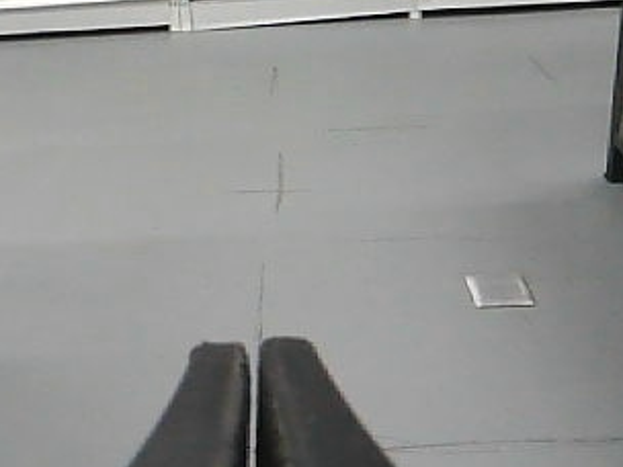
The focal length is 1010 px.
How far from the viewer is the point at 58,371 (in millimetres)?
1844

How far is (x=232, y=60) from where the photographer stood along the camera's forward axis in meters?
3.52

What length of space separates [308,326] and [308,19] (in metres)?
2.21

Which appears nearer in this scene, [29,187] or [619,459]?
[619,459]

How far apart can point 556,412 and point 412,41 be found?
215.7 cm

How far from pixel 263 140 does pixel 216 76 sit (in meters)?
0.62

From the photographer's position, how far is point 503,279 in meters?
2.08

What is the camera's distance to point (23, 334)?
6.433 ft

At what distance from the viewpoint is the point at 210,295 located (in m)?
2.06

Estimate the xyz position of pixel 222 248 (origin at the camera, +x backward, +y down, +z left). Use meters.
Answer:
(-2.255, 0.034, 0.200)

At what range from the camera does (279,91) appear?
3209mm

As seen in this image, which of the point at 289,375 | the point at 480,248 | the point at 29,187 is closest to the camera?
the point at 289,375

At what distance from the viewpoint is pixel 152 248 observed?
226.6 centimetres

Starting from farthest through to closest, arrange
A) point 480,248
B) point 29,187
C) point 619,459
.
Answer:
point 29,187 > point 480,248 > point 619,459

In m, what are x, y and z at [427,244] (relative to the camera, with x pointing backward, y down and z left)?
(-2.229, 0.023, -0.249)

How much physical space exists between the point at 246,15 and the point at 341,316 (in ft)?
7.19

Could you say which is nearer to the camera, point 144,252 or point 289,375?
point 289,375

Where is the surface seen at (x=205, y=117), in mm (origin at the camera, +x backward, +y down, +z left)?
(-3009, -348, 318)

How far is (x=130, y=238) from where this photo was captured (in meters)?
2.31

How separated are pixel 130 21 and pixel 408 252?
83.23 inches

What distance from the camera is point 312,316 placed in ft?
6.50

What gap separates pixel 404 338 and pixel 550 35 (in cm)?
204.8
